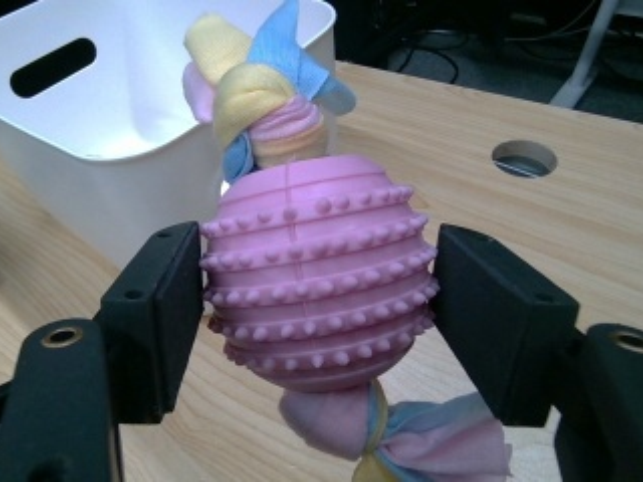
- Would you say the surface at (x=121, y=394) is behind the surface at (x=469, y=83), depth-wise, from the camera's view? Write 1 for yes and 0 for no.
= 0
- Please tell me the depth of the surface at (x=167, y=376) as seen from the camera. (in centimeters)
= 7.2
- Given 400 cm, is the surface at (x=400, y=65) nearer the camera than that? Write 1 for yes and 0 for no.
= 1
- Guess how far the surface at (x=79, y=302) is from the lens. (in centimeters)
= 31.7
